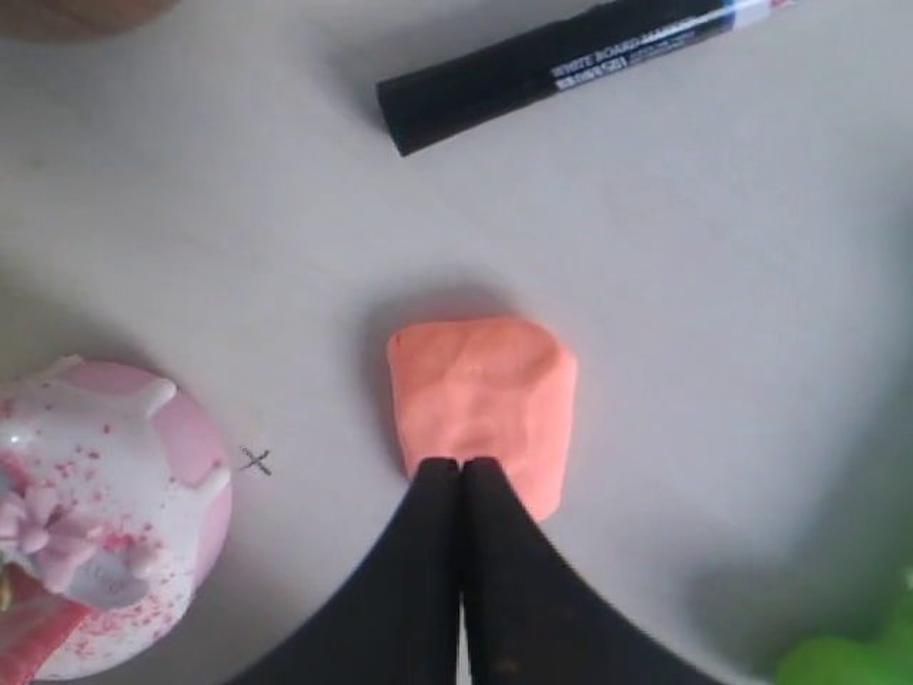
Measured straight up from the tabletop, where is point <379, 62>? 0 millimetres
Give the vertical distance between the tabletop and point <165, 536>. 36 millimetres
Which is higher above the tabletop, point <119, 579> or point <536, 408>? point <119, 579>
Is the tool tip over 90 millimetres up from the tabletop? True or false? false
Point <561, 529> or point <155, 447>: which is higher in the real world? point <155, 447>
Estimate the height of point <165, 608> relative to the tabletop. 36 millimetres
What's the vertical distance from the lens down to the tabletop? 172 millimetres
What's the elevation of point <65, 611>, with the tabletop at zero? 47 millimetres
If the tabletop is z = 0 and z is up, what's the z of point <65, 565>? 48 millimetres
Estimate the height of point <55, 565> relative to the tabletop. 48 millimetres
